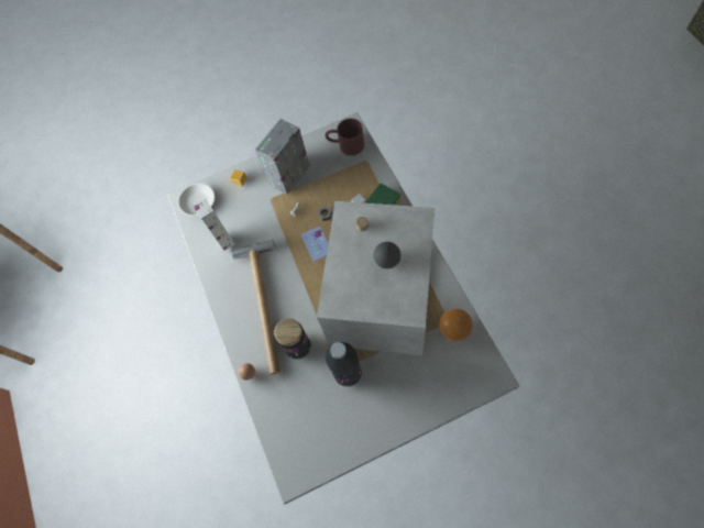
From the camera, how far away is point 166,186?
2.38m

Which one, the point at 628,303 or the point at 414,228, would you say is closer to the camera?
the point at 414,228

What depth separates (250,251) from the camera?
4.666 ft

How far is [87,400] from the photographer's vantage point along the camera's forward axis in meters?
2.04

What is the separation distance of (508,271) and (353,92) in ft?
3.48

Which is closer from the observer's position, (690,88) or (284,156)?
(284,156)

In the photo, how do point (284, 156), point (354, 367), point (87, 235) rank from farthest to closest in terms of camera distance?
point (87, 235) > point (284, 156) > point (354, 367)

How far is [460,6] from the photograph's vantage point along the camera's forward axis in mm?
2644

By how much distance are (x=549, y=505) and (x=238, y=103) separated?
2.02 metres

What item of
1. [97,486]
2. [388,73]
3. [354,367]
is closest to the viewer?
[354,367]

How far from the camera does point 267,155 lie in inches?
53.41

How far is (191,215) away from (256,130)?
107.5cm

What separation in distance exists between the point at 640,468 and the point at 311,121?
1.81 meters

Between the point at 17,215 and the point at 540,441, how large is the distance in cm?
227.2

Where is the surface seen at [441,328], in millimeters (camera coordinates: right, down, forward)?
(205, 147, 1275)

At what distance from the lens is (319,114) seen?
2.46 metres

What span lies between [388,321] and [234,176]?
65.9cm

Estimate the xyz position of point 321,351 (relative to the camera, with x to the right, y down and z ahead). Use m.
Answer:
(-0.072, 0.208, 1.326)

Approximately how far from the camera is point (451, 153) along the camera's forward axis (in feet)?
7.62

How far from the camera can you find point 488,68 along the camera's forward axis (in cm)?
248.1

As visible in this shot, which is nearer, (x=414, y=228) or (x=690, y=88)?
(x=414, y=228)

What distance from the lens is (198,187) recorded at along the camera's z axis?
152.7 centimetres

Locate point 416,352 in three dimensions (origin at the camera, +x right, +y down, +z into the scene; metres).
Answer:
(0.148, 0.203, 1.281)
